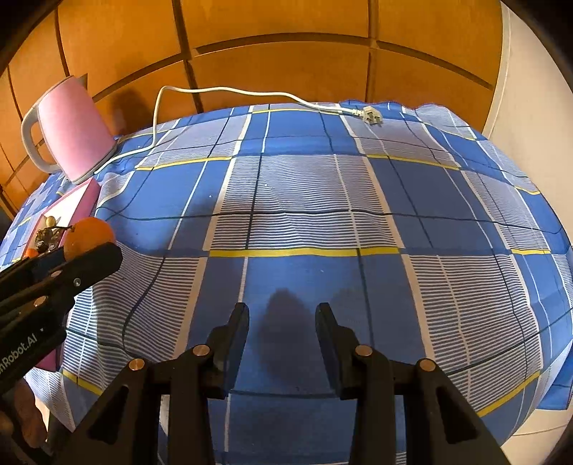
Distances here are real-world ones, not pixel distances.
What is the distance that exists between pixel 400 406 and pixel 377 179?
8.93 inches

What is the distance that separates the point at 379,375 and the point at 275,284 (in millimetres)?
108

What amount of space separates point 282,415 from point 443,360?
0.381 feet

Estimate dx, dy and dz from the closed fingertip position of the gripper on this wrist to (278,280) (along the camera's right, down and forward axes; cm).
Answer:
(-0.3, -1.3, 3.5)

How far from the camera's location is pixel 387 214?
0.197 m

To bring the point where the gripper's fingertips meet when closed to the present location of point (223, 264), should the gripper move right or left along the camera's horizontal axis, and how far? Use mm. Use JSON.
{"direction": "left", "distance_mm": 49}

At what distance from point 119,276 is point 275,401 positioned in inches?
6.30

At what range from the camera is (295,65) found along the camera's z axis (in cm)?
33.1

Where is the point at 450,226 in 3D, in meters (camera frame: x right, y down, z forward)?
(0.180, -0.024, 0.184)

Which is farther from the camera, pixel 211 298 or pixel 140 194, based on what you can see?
pixel 140 194

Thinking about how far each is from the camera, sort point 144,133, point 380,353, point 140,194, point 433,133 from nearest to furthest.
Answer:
point 380,353
point 140,194
point 433,133
point 144,133

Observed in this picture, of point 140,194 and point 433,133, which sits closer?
point 140,194

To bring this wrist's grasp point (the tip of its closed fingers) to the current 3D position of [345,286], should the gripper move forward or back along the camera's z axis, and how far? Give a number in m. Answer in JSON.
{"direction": "forward", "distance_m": 0.028}

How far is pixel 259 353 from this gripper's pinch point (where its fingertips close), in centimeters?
3.5

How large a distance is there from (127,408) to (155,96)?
1.891 feet

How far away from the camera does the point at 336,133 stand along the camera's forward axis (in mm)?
297

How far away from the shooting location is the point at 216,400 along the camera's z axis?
0.364 ft

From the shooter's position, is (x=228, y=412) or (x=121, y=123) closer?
(x=228, y=412)

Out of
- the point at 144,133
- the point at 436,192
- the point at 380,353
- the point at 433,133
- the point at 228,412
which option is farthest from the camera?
the point at 144,133

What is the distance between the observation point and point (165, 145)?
0.323 meters

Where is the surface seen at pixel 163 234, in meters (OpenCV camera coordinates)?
(-0.120, -0.016, 0.202)

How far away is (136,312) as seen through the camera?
13.7cm

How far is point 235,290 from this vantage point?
161mm

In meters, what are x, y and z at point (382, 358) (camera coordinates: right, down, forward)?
(0.039, 0.042, 0.072)

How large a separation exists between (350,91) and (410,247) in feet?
1.291

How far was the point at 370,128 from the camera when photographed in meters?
0.308

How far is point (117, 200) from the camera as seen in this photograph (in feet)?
0.773
